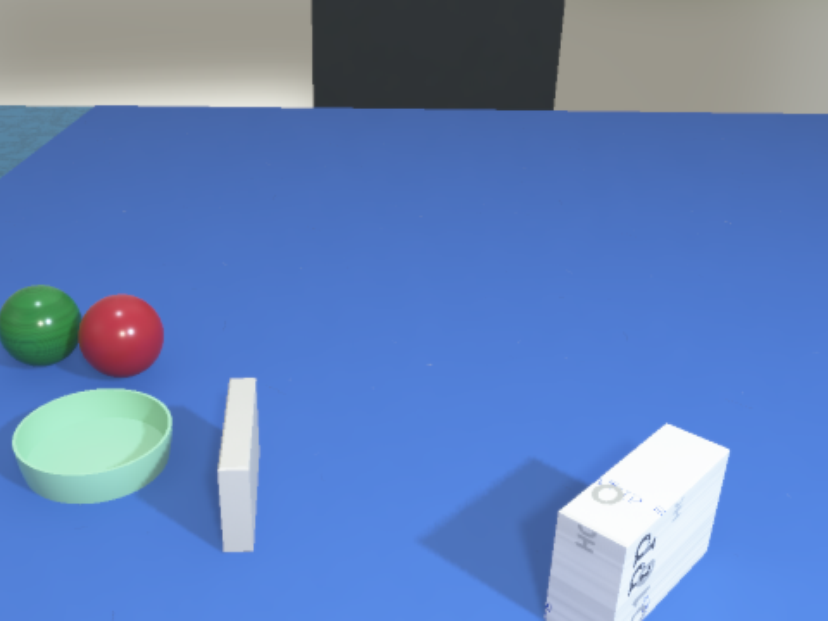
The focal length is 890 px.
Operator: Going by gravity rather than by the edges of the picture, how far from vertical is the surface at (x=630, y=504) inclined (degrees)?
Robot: 90°
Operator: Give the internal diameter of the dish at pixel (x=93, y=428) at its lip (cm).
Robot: 6.5 centimetres
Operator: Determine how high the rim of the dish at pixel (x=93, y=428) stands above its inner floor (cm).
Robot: 1.4 centimetres
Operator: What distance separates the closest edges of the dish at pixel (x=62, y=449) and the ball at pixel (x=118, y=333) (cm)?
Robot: 2.2 centimetres
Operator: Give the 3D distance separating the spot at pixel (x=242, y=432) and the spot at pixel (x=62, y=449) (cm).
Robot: 10.3 centimetres
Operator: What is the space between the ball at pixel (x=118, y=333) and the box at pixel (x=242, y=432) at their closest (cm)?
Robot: 7.6 centimetres
